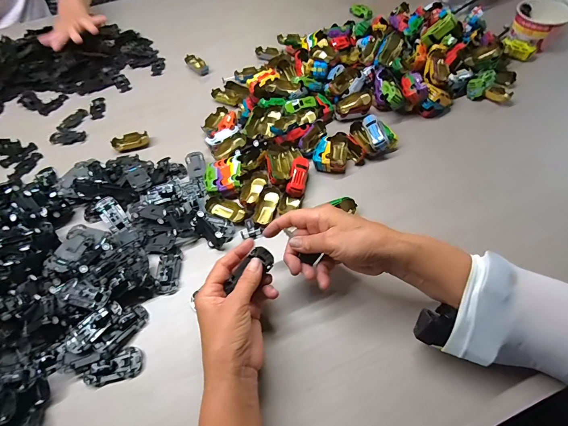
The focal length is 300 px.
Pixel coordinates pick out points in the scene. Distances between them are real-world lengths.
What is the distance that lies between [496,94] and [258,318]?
57.7 centimetres

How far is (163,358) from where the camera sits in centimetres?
36.6

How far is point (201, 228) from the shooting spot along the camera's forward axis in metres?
0.432

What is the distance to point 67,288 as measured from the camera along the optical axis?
1.258 ft

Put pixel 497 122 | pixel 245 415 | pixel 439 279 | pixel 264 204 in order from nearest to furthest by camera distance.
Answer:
pixel 245 415 → pixel 439 279 → pixel 264 204 → pixel 497 122

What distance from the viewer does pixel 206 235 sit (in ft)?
1.424

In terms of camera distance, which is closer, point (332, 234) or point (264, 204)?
point (332, 234)

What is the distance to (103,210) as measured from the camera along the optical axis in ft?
1.539

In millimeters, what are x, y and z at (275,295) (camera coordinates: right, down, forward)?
(-9, 90, 332)

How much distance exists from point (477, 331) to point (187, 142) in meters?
0.527

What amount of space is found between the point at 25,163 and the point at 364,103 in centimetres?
62.3

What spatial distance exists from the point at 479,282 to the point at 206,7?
2.873 ft

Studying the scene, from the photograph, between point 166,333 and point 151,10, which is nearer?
point 166,333

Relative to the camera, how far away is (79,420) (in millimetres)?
339

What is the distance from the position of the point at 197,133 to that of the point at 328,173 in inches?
10.56

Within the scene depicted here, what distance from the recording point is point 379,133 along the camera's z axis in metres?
0.490

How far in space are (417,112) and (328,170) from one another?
0.216m

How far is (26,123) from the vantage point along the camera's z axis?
607 millimetres

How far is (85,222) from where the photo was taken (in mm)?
481

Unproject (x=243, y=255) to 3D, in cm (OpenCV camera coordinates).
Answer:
(-4.7, 4.8, 35.1)

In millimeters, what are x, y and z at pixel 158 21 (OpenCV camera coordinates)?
(-331, -504, 801)

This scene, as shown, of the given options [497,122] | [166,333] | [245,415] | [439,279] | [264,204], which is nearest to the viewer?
[245,415]

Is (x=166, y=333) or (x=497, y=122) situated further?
(x=497, y=122)
